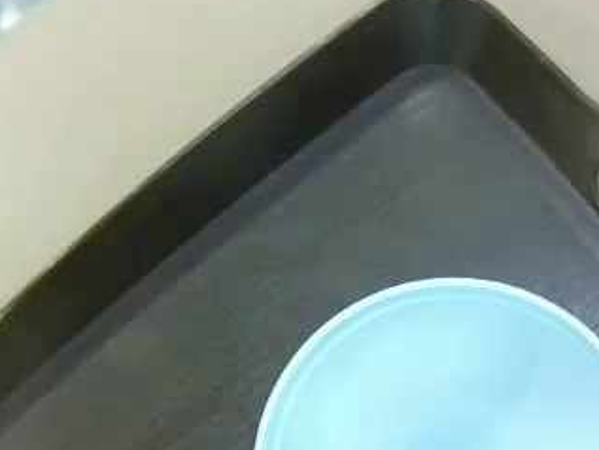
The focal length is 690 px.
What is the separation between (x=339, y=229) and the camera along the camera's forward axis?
0.850 ft

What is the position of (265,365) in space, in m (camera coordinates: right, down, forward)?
(-0.013, 0.052, 0.251)

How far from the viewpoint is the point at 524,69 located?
0.787ft

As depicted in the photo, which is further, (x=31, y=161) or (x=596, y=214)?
(x=31, y=161)

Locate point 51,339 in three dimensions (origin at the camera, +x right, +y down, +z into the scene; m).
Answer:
(-0.104, 0.046, 0.274)

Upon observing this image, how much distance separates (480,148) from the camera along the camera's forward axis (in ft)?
0.83

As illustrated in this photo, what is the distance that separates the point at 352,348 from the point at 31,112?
0.706 feet

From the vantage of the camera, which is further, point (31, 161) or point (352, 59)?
point (31, 161)

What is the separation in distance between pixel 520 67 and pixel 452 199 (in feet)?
0.18

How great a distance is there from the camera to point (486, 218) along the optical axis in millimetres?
245

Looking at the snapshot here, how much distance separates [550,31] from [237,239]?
6.03 inches

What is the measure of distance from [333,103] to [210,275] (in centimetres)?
8.3

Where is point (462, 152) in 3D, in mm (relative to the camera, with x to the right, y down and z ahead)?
(61, -28, 255)

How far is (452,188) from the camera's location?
252 millimetres

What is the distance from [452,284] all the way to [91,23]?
9.25 inches

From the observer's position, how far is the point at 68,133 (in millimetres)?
311

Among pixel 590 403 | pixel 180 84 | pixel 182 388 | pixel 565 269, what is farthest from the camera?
pixel 180 84

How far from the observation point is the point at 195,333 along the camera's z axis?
26.2cm

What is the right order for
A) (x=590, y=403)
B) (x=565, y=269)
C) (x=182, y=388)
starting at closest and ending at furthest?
(x=590, y=403) < (x=565, y=269) < (x=182, y=388)

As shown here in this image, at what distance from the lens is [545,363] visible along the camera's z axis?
7.20 inches

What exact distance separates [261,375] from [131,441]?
0.06 m

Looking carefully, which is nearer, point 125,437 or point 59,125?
point 125,437

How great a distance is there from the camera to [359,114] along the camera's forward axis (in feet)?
0.89
